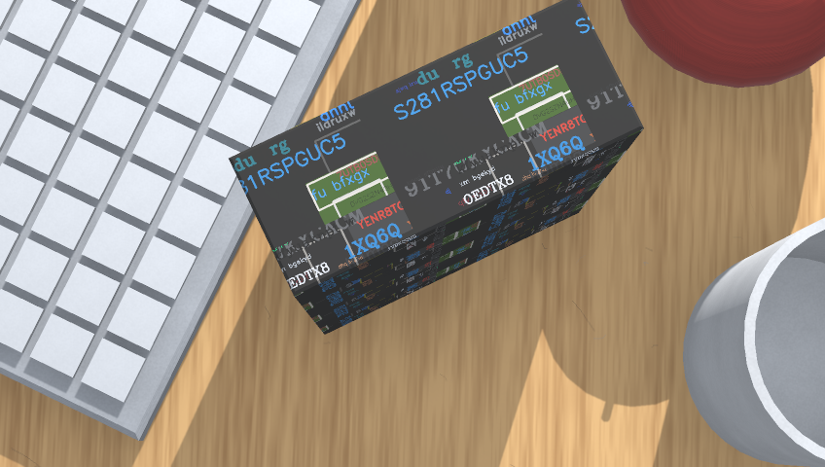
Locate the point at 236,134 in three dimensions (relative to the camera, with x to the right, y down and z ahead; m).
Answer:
(-0.059, -0.033, 0.604)

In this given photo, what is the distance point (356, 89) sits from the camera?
24.53 inches

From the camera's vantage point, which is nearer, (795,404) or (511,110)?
(511,110)

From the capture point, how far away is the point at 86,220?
0.60m

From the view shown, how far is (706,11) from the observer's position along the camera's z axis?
558 mm

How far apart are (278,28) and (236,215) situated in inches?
2.56

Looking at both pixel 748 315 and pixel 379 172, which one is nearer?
pixel 379 172

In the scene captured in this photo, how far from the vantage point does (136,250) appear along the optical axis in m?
0.60

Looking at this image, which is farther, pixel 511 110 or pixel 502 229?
pixel 502 229

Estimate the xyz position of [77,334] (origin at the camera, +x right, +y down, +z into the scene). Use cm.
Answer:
(-11.2, 3.4, 59.6)

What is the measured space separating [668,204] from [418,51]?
0.10 metres

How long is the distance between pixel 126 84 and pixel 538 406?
0.582 feet

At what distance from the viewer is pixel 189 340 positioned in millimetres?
602

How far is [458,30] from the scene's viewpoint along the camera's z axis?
62.6cm

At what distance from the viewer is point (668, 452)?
60.9 centimetres

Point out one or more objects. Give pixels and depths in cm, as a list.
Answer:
- box (441, 164): 44.6 cm

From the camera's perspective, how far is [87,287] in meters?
0.60

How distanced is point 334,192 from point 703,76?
0.603 ft
